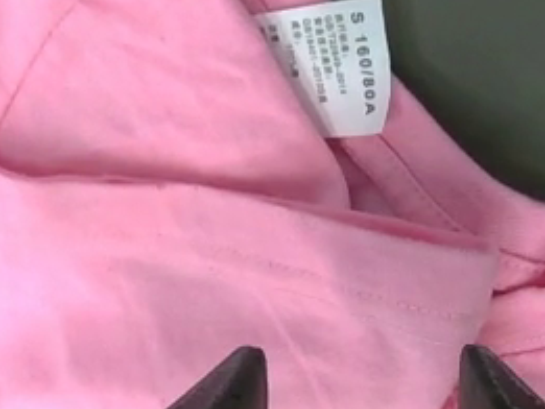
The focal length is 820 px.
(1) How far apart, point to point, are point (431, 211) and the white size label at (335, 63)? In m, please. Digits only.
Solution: 0.040
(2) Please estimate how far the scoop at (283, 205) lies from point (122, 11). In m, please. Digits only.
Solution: Scoop not found.
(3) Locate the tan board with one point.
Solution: Tan board not visible.
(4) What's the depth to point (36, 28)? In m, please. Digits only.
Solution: 0.202
